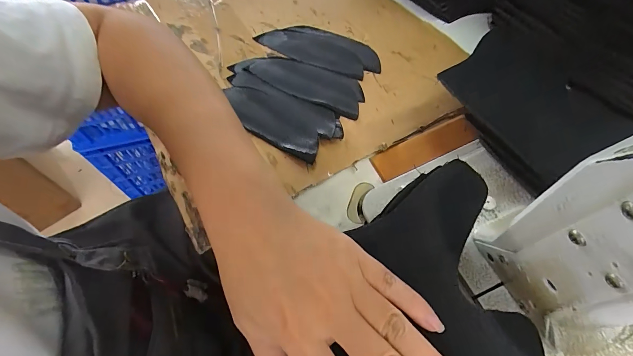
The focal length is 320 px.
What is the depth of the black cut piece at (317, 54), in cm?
37.4
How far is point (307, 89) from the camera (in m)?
0.342
